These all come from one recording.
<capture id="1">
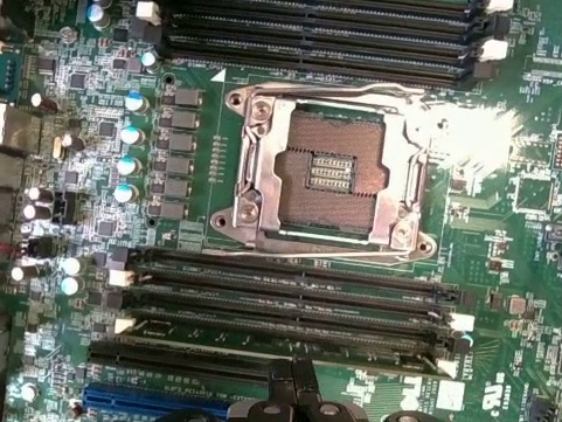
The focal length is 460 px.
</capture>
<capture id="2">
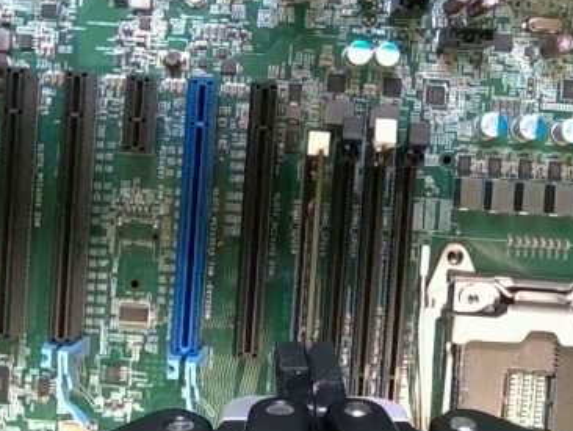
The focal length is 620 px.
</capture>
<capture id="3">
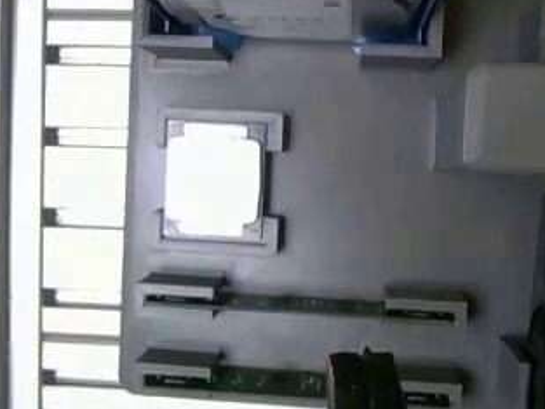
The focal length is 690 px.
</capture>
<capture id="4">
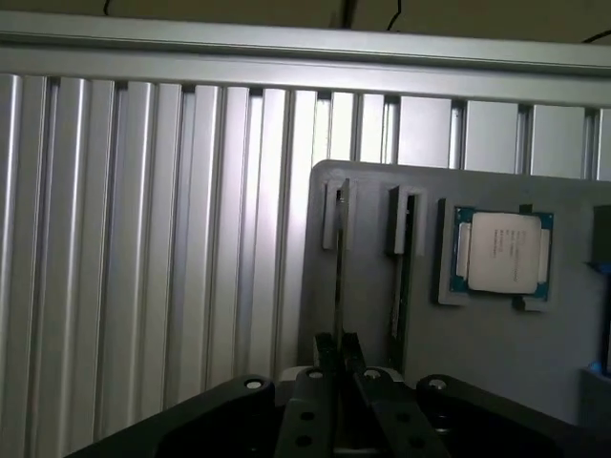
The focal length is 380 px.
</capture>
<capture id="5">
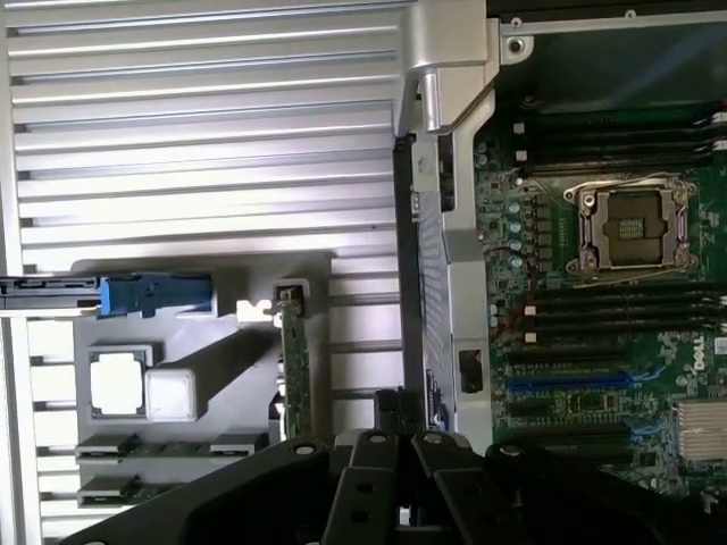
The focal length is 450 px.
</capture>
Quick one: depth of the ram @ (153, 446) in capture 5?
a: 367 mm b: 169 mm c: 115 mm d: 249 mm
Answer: a
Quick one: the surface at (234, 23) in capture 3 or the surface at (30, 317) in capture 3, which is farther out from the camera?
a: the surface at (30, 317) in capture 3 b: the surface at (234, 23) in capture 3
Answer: a
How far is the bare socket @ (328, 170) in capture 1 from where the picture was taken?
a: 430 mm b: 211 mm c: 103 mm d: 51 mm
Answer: b
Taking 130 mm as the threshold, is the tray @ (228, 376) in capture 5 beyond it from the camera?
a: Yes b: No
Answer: a
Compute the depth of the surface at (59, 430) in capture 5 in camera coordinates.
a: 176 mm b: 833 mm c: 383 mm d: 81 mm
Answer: c
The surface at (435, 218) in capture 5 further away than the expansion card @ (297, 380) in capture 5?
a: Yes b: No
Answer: b
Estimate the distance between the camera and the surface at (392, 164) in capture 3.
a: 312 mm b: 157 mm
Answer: a
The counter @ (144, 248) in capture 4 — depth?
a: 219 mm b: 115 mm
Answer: a
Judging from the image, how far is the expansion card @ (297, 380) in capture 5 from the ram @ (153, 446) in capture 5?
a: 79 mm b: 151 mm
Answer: b
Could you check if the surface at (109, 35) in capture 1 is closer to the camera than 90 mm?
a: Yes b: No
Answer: b
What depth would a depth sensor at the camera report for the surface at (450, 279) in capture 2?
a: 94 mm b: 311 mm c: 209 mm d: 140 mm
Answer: c
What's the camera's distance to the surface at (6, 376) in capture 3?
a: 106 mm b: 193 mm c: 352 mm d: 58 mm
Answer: c
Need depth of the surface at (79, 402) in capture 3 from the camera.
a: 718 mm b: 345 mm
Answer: b
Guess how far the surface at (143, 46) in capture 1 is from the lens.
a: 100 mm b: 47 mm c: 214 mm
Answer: c
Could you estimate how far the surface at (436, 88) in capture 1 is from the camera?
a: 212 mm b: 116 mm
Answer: a
